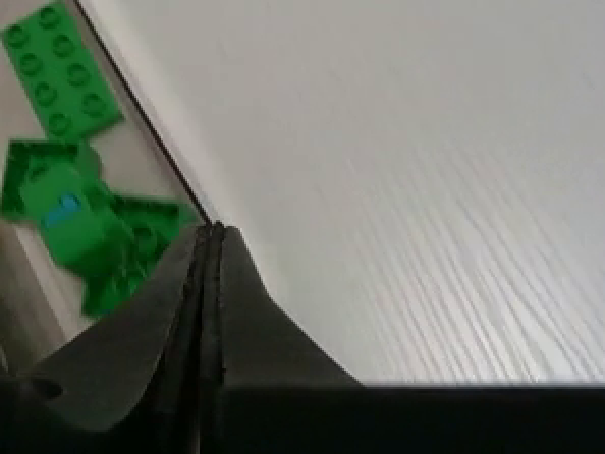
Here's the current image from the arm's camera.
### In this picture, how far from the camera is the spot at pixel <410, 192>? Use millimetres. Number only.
309

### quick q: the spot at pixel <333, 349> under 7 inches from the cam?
no

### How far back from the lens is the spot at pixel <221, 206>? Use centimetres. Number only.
31.6

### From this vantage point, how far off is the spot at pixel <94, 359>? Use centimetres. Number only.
8.6

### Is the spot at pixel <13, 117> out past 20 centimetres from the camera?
yes

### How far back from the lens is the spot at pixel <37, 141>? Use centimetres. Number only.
30.4

